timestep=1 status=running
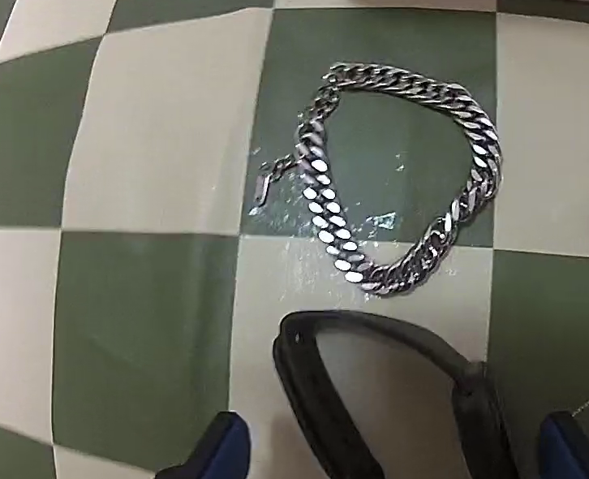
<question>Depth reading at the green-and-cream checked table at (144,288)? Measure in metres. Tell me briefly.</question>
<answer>0.156 m from the camera.</answer>
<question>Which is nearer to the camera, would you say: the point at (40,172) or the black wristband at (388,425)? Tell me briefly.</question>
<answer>The black wristband at (388,425) is nearer.</answer>
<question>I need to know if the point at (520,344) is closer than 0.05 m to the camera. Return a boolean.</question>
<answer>False</answer>
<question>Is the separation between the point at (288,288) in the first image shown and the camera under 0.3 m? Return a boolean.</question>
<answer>True</answer>
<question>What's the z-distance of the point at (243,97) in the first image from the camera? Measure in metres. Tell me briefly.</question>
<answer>Approximately 0.157 m.</answer>
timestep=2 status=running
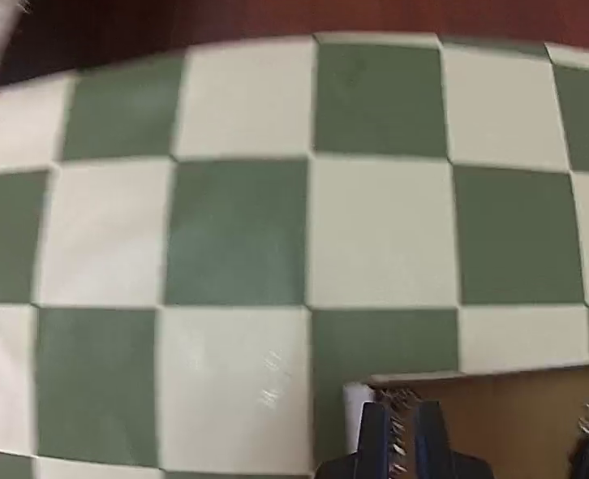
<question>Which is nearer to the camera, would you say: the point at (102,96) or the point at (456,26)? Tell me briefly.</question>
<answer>The point at (102,96) is closer to the camera.</answer>
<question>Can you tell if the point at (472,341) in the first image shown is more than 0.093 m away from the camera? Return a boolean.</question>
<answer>True</answer>
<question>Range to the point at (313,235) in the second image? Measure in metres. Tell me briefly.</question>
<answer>About 0.245 m.</answer>
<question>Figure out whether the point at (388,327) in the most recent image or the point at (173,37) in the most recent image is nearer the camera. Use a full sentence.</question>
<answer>The point at (388,327) in the most recent image is nearer.</answer>
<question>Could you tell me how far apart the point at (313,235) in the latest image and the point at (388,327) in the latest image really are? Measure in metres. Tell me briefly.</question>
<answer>Roughly 0.057 m.</answer>
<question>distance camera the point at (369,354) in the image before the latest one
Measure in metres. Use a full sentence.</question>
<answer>The camera is 0.135 m from the point at (369,354) in the image before the latest one.</answer>
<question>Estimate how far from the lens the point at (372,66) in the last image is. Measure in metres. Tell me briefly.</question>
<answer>It's 0.272 m away.</answer>
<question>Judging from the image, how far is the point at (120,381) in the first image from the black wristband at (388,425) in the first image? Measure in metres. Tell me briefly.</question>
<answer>roughly 0.088 m</answer>
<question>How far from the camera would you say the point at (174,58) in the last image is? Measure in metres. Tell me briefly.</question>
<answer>It's about 0.277 m away.</answer>
